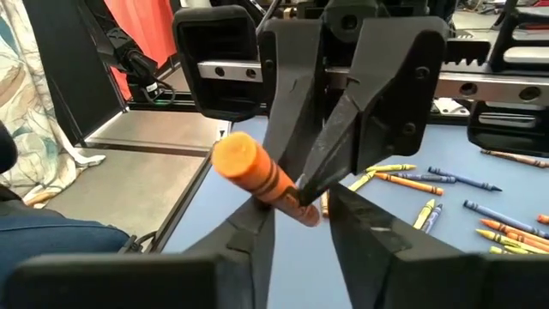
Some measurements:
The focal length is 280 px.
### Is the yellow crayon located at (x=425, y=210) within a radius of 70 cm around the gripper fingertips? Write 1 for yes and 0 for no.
1

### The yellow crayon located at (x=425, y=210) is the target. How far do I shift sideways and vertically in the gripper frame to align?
18.5 cm right, 13.7 cm down

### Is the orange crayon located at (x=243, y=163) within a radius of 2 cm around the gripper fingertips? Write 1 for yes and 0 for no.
0

